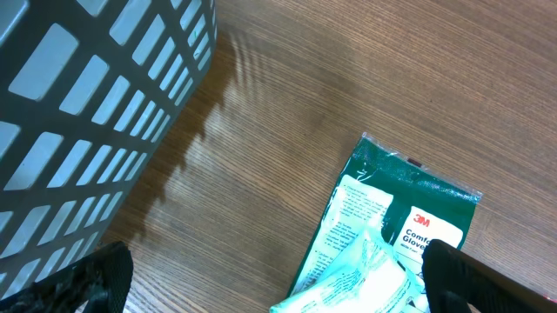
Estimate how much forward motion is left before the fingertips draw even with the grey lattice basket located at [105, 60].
55 millimetres
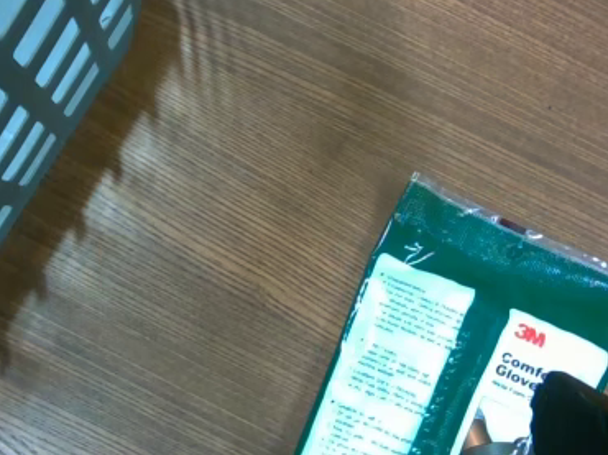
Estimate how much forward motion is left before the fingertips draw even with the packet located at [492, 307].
151 millimetres
